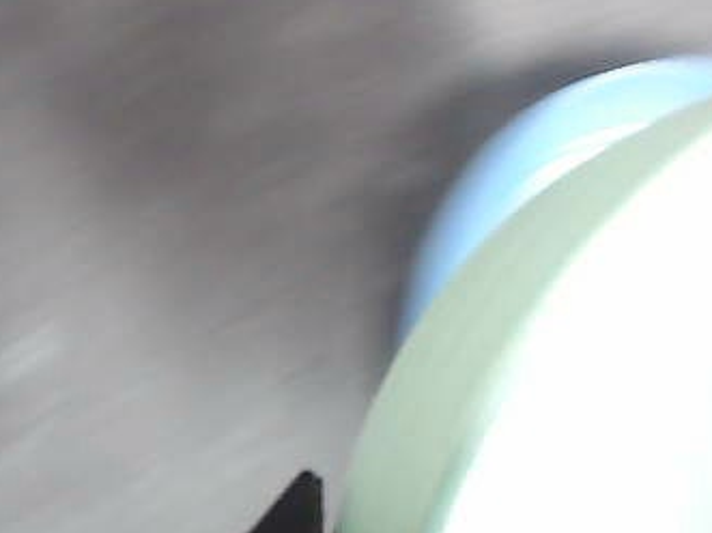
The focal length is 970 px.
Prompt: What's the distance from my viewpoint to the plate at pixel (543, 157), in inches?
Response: 12.7 inches

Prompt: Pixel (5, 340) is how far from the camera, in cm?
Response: 26.8 centimeters

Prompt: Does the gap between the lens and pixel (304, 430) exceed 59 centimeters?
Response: No

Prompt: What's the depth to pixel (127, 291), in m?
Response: 0.282 meters

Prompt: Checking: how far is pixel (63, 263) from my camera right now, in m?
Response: 0.276 meters

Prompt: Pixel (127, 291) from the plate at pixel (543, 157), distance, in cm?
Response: 14.1 centimeters

